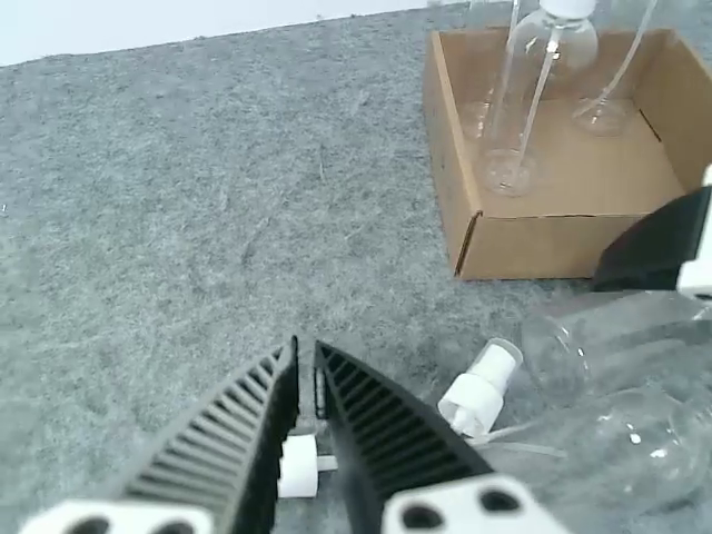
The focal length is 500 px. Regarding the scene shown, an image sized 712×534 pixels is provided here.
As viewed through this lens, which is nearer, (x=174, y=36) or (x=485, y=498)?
(x=485, y=498)

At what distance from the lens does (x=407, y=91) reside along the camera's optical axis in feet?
1.35

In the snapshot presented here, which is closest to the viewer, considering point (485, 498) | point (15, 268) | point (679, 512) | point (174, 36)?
point (485, 498)

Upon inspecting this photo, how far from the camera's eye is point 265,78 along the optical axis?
0.43 m

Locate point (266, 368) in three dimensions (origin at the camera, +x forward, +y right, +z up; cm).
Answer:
(11.7, -2.1, -2.3)

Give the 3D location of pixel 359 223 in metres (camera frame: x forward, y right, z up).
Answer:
(0.342, 0.003, 0.033)

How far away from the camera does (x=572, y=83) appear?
409 mm

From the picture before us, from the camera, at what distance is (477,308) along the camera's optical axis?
0.30 metres

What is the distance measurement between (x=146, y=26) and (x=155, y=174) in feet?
0.57

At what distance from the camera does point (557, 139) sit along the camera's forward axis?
1.274ft

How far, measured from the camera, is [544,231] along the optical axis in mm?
270

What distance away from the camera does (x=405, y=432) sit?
94 mm

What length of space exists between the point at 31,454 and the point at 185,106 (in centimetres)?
27.7

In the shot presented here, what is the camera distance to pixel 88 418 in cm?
26.6

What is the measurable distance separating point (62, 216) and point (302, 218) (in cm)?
16.6

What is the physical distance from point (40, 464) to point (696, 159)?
435 mm

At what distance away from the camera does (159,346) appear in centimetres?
29.0

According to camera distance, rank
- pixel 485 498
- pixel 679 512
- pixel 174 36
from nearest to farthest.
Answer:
pixel 485 498, pixel 679 512, pixel 174 36

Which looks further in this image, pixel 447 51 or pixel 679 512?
pixel 447 51

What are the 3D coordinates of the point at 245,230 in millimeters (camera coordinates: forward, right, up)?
(341, -75, 27)

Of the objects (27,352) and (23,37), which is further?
(23,37)

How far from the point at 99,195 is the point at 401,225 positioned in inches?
8.52

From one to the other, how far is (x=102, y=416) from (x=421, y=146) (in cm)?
27.5
